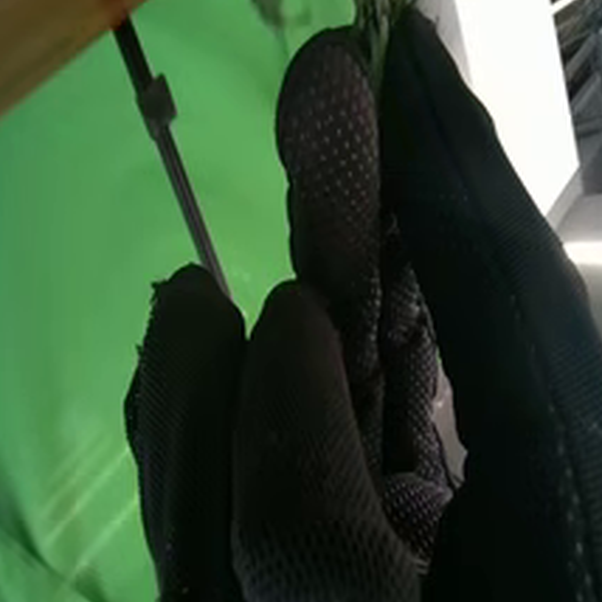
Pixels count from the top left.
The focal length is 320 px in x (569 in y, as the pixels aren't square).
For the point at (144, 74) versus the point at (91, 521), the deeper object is the point at (91, 521).
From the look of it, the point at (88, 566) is 44.1 inches from the camera.
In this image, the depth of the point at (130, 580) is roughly 46.2 inches.
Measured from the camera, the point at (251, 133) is 48.5 inches away.
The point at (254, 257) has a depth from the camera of 49.3 inches.
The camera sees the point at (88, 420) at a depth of 43.3 inches.
